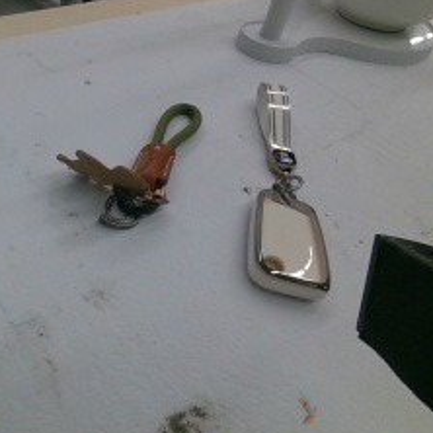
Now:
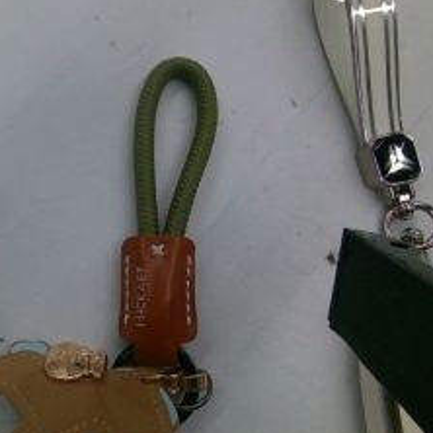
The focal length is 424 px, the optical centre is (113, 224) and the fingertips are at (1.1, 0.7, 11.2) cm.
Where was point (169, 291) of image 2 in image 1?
[158, 161]
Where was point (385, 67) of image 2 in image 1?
[282, 127]
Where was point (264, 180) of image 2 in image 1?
[217, 155]
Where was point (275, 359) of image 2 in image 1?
[206, 216]
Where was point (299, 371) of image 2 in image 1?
[217, 223]
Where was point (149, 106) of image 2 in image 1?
[168, 116]
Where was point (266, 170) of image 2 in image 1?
[219, 152]
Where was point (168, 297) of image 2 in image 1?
[157, 163]
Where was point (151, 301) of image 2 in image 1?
[148, 162]
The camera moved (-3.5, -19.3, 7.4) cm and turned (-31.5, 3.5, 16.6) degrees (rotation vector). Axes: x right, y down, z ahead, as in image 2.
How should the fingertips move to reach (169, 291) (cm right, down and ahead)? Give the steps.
Match in image 1: (158, 161)
Lens distortion: small
With the camera's turn undone = (158, 161) rotated by (31.5, -3.5, -16.6) degrees = (74, -137)
Shift in y = -137 - 291 = -428 px
Pixels from centre = -137 - 224 = -361 px
Depth = (focal length × move down - pixels from centre × move ahead) / shift = (424 × (-19.3) - (-361) × 7.4) / (-428) = (-8183.2 - (-2671.4)) / (-428) = -5511.8 / (-428) = 12.9 cm
Right of the camera = (x - centre x) × depth / focal length = (169 - 113) × 12.9 / 424 = 1.7 cm
Down from the camera = (y - centre y) × depth / focal length = (291 - 224) × 12.9 / 424 = 2.0 cm
From the fingertips = (right, down, depth) - fingertips = (1.7, 2.0, 12.9) - (1.1, 0.7, 11.2) = (0.6, 1.3, 1.7) cm
Would the fingertips close on that exact spot? no
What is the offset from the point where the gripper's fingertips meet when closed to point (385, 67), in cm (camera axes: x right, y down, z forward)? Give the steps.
Match in image 1: (282, 127)
Lens distortion: small
With the camera's turn undone = (282, 127) rotated by (31.5, -3.5, -16.6) degrees = (224, -248)
Shift in y = -248 - 67 = -315 px
Pixels from centre = -248 - 224 = -472 px
Depth = (focal length × move down - pixels from centre × move ahead) / shift = (424 × (-19.3) - (-472) × 7.4) / (-315) = (-8183.2 - (-3492.8)) / (-315) = -4690.4 / (-315) = 14.9 cm
Right of the camera ≈ 9.7 cm
Down from the camera ≈ -5.6 cm
From the fingertips = (right, down, depth) - fingertips = (9.7, -5.6, 14.9) - (1.1, 0.7, 11.2) = (8.6, -6.3, 3.7) cm
Would the fingertips close on that exact spot? no
